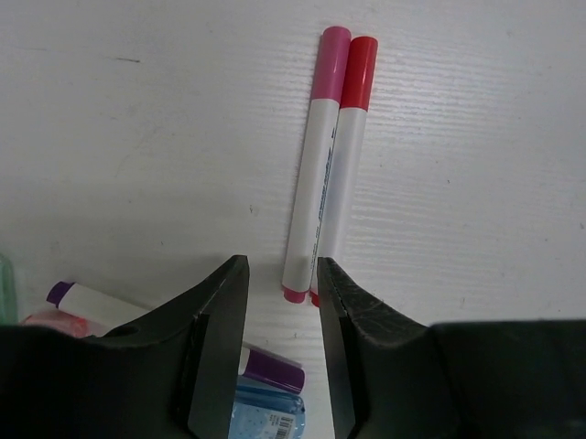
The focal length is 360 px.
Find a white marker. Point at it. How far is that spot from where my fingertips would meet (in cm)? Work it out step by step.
Where the fingertips would meet: pixel (281, 263), depth ≈ 14.9 cm
White marker: pixel (332, 57), depth ≈ 15.2 cm
Ahead = object depth - fingertip depth = 15.2 - 14.9 = 0.3 cm
Right of the fingertips ≈ 2.2 cm
Down from the fingertips ≈ -8.8 cm
Distance = sqrt(ahead^2 + right^2 + down^2) = sqrt(0.3^2 + 2.2^2 + (-8.8)^2) = 9.1 cm
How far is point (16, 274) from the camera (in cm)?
15.8
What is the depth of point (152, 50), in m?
0.15
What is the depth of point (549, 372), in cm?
3.2
